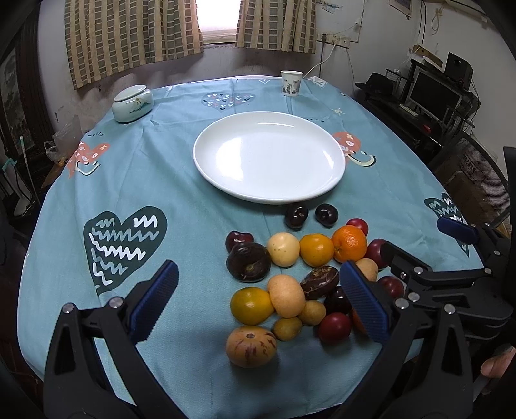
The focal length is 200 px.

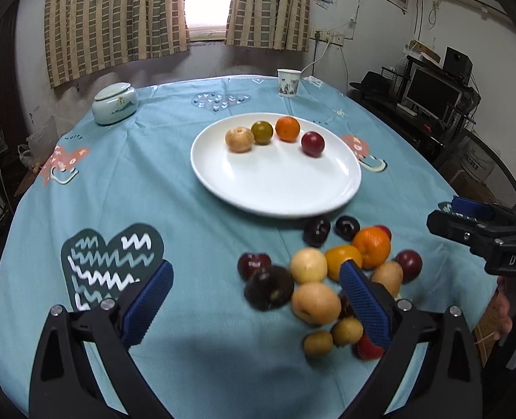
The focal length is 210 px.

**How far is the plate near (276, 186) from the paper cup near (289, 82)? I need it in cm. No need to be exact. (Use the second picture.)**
42 cm

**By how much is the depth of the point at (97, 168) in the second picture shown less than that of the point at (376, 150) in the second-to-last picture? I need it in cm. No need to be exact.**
9 cm

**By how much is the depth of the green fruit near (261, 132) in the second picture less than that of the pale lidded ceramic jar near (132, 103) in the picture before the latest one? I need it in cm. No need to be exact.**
9 cm

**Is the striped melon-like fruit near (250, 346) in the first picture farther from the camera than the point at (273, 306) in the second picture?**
no

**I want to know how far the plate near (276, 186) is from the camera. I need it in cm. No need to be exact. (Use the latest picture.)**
28 cm

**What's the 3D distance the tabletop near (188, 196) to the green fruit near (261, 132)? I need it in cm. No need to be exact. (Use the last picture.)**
16 cm

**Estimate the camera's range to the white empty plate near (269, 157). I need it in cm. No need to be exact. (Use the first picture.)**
34 cm

